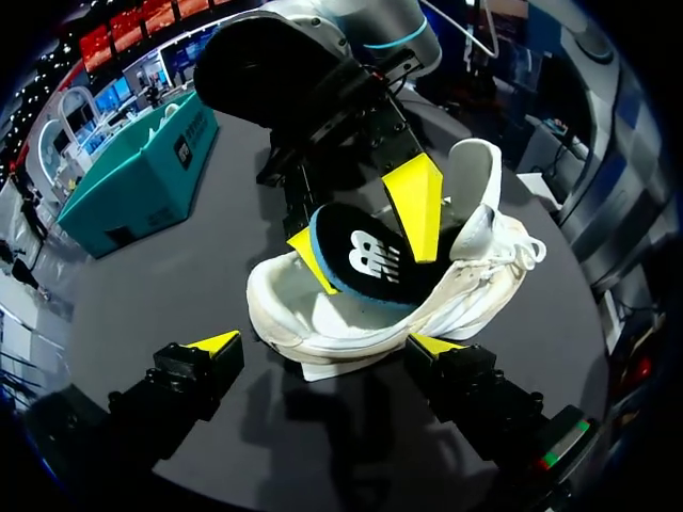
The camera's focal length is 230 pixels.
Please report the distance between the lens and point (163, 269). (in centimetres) 25.7 centimetres.
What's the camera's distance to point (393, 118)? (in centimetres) 9.1 centimetres from the camera.
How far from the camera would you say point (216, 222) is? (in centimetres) 29.4 centimetres or so.
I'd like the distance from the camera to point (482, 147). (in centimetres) 8.9 centimetres.
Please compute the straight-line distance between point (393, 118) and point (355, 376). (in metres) Just about 0.196 metres.
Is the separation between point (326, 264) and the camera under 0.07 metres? Nope.
